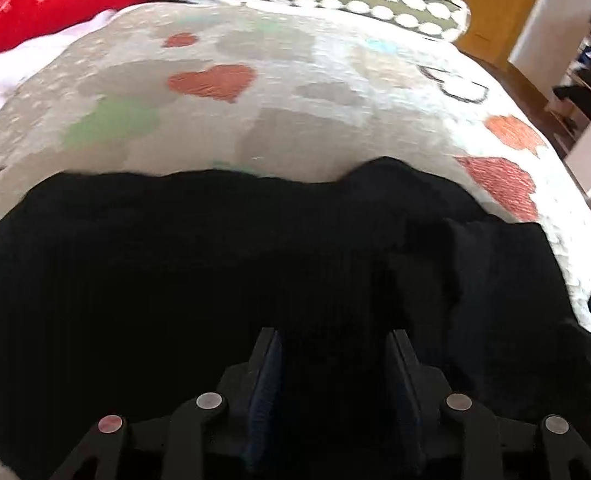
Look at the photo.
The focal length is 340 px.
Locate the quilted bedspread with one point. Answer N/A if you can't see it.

(281,82)

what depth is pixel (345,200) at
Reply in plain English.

It's about 18.6 centimeters away.

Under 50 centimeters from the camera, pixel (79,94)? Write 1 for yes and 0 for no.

1

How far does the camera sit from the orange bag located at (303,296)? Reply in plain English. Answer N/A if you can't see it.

N/A

